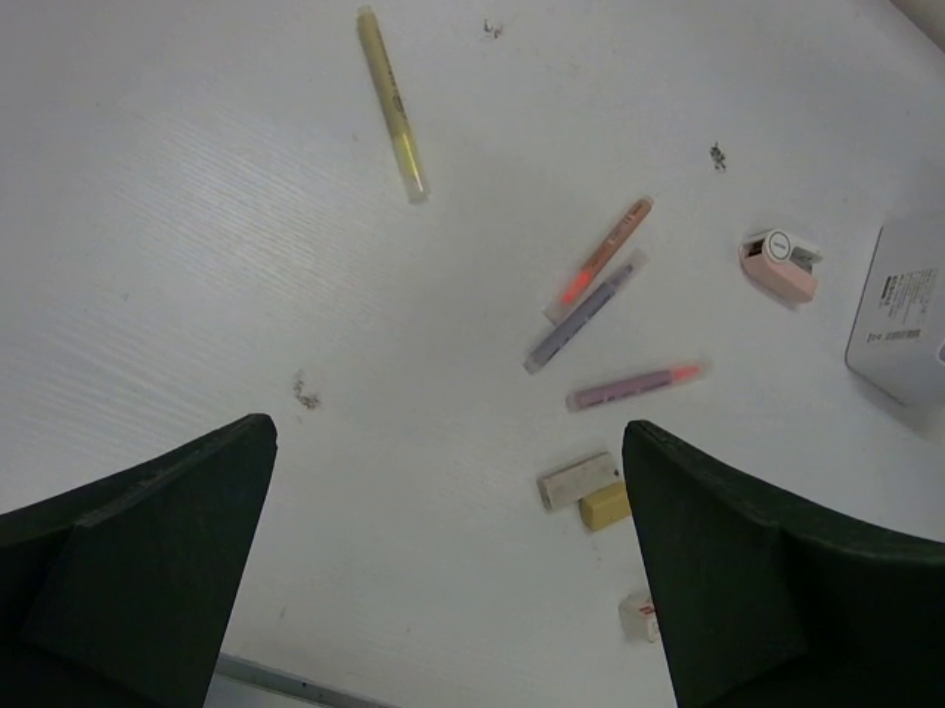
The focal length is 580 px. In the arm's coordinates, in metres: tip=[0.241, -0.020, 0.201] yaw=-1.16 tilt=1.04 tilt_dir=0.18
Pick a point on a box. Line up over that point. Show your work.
Box: at (894, 350)
Where the gripper would land: (333, 427)
Gap right in the picture ~ 0.413 m
Gap up in the picture ~ 0.061 m
Picture right, in the arm's axes = (cos(yaw), sin(yaw)) = (cos(-1.16), sin(-1.16)) = (0.399, -0.917)
Picture up, in the arm's axes = (-sin(yaw), cos(yaw)) = (0.917, 0.399)
Move = gap right * picture right + gap up * picture up = 0.413 * (0.399, -0.917) + 0.061 * (0.917, 0.399) = (0.221, -0.354) m
Target = tip + move = (0.241, -0.020) + (0.221, -0.354) = (0.462, -0.374) m
Length of the move = sqrt(0.221**2 + (-0.354)**2) = 0.417 m
Lined up before the move (within 0.02 m)? 0.417 >= 0.02, so no
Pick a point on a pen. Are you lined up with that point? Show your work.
Pen: at (598, 298)
Where the gripper would land: (333, 427)
Gap right in the picture ~ 0.171 m
Gap up in the picture ~ 0.088 m
Picture right, in the arm's axes = (cos(yaw), sin(yaw)) = (cos(-1.16), sin(-1.16)) = (0.399, -0.917)
Picture up, in the arm's axes = (-sin(yaw), cos(yaw)) = (0.917, 0.399)
Move = gap right * picture right + gap up * picture up = 0.171 * (0.399, -0.917) + 0.088 * (0.917, 0.399) = (0.149, -0.122) m
Target = tip + move = (0.241, -0.020) + (0.149, -0.122) = (0.390, -0.142) m
Length of the move = sqrt(0.149**2 + (-0.122)**2) = 0.193 m
Lined up (within 0.02 m)? 0.193 >= 0.02, so no
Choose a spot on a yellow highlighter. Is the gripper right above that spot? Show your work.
Yellow highlighter: at (402, 136)
Where the gripper would land: (333, 427)
Gap right in the picture ~ 0.035 m
Gap up in the picture ~ 0.177 m
Picture right, in the arm's axes = (cos(yaw), sin(yaw)) = (cos(-1.16), sin(-1.16)) = (0.399, -0.917)
Picture up, in the arm's axes = (-sin(yaw), cos(yaw)) = (0.917, 0.399)
Move = gap right * picture right + gap up * picture up = 0.035 * (0.399, -0.917) + 0.177 * (0.917, 0.399) = (0.176, 0.039) m
Target = tip + move = (0.241, -0.020) + (0.176, 0.039) = (0.417, 0.019) m
Length of the move = sqrt(0.176**2 + 0.039**2) = 0.180 m
Lined up (within 0.02 m)? 0.180 >= 0.02, so no
